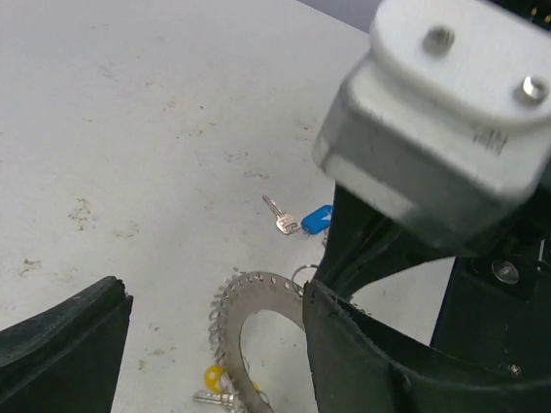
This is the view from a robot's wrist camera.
Question: Find the distance between the blue tag seen at [316, 221] and the camera. Measure in m. Return JSON.
Answer: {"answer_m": 0.445}

Question: Check whether the small silver key seen at [285, 221] sits less than 0.7 metres away from the jaw tips. Return JSON.
Answer: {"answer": true}

Question: Would the gripper have to move left or right to meet the blue tag seen at [316, 221]? Return JSON.
Answer: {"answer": "right"}

